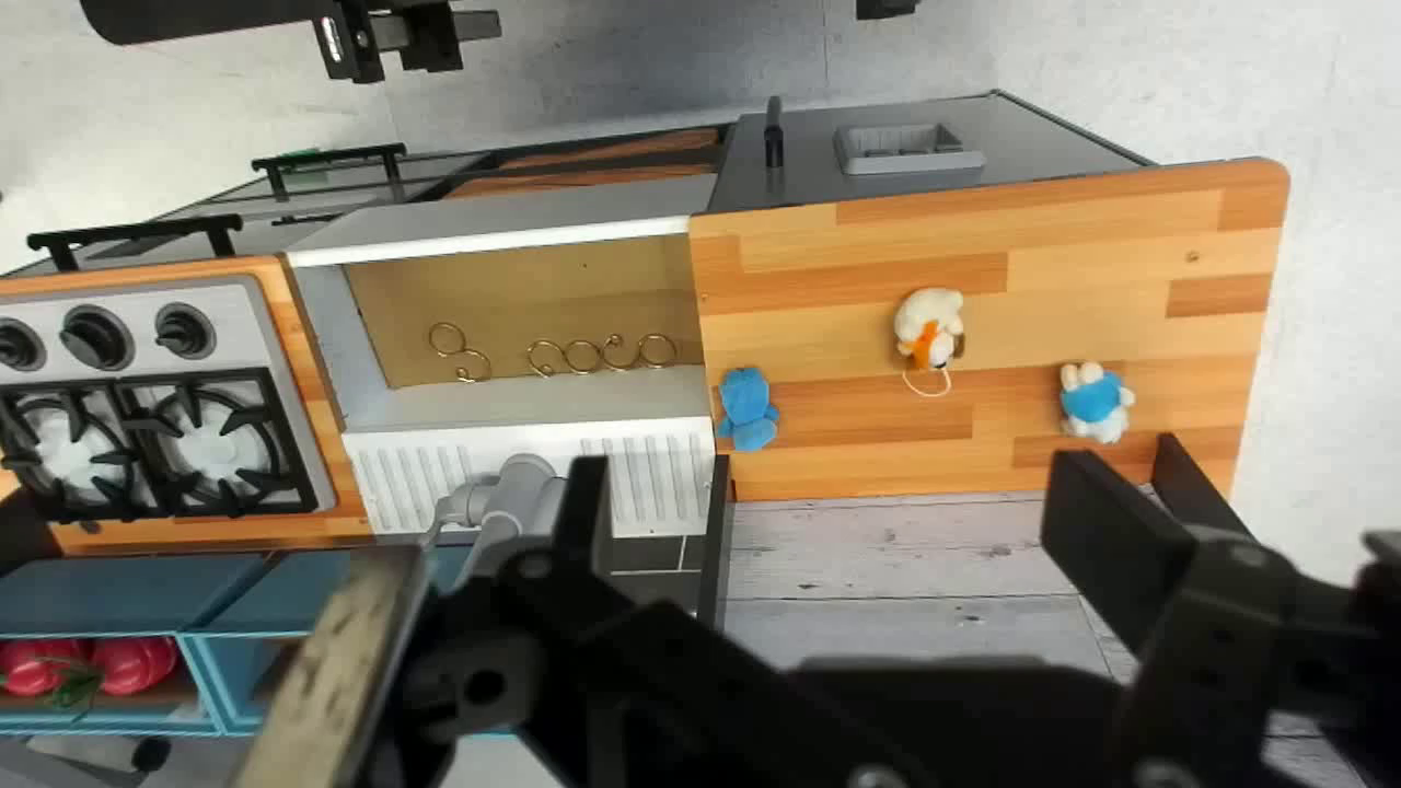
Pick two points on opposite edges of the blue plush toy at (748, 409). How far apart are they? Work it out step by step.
Real size ≈ 6.6 cm
Endpoints: (747, 451), (750, 368)
Size in the image = √((750 − 747)² + (451 − 368)²) = 83 px
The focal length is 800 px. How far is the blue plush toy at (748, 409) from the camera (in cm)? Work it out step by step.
Depth = focal length × real size / size in the image = 800 × 6.6 / 83 = 63.6 cm
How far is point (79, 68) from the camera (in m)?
1.175
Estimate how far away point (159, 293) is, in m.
0.653
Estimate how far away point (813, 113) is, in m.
1.047
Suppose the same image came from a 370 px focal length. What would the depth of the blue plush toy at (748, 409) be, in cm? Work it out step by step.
Depth = focal length × real size / size in the image = 370 × 6.6 / 83 = 29.4 cm
